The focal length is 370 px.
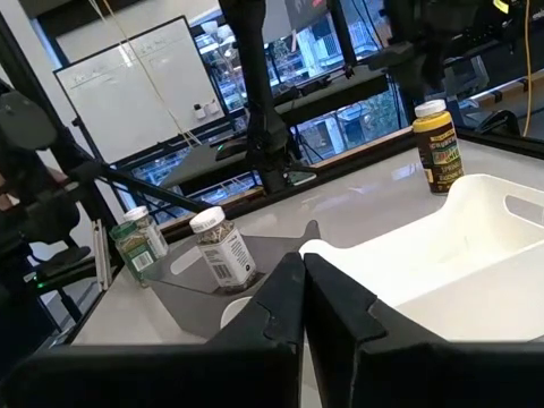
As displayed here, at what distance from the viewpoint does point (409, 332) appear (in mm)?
61

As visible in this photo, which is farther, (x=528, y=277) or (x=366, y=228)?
(x=366, y=228)

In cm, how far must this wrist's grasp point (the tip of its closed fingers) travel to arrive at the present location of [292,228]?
50.6

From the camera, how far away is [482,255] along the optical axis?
369 mm

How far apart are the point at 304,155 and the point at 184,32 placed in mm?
2538

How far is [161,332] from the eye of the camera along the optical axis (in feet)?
1.520

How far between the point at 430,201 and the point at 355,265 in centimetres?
23.3

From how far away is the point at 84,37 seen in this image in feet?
9.530

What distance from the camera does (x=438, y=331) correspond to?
256mm

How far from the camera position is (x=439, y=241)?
0.368m

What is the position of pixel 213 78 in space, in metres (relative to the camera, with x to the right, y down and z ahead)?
(-0.503, -1.083, 3.182)

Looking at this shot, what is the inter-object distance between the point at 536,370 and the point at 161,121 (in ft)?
10.797

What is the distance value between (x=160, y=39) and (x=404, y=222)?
121.29 inches

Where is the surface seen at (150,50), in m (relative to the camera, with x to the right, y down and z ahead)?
(-1.001, -1.262, 3.012)

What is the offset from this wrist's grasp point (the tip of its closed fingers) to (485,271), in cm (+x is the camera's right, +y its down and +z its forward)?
(13.1, 2.5, 13.2)

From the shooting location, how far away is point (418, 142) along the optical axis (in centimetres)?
51.8

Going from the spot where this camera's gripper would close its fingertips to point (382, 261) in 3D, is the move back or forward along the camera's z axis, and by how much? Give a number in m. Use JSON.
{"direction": "forward", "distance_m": 0.249}

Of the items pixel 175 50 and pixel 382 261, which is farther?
pixel 175 50

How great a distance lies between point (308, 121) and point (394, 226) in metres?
0.615

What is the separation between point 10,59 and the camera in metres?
0.642

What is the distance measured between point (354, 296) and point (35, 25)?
3582 millimetres

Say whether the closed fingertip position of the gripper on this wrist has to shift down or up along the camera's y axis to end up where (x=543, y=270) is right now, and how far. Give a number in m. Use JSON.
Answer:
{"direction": "down", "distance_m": 0.025}

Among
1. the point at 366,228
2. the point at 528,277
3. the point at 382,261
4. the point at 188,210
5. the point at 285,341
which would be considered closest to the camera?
the point at 285,341

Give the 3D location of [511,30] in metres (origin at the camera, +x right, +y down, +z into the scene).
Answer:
(1.416, -1.027, 2.161)

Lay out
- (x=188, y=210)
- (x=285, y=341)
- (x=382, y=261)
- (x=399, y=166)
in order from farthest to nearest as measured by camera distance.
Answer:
1. (x=188, y=210)
2. (x=399, y=166)
3. (x=382, y=261)
4. (x=285, y=341)

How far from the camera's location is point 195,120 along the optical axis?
3163 millimetres

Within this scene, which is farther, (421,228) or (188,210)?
(188,210)
